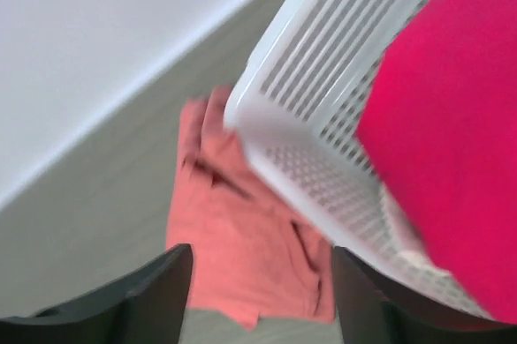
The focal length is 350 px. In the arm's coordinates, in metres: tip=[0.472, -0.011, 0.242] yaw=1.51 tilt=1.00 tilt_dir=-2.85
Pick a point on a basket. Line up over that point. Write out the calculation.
Basket: at (318, 132)
Going straight down, the gripper lands at: (367, 236)
Error right in the picture ≈ -0.043 m
Error up in the picture ≈ 0.104 m
Picture right, in the arm's axes = (cos(yaw), sin(yaw)) = (cos(1.51), sin(1.51)) = (0.061, 0.998)
Picture up, in the arm's axes = (-sin(yaw), cos(yaw)) = (-0.998, 0.061)
Move = error right × picture right + error up × picture up = -0.043 × (0.061, 0.998) + 0.104 × (-0.998, 0.061) = (-0.106, -0.037) m
New position = tip + move = (0.472, -0.011) + (-0.106, -0.037) = (0.366, -0.048) m
Distance to move = √((-0.106)² + (-0.037)²) = 0.112 m
Lined up already (within 0.02 m)? 0.112 ≥ 0.02, so no
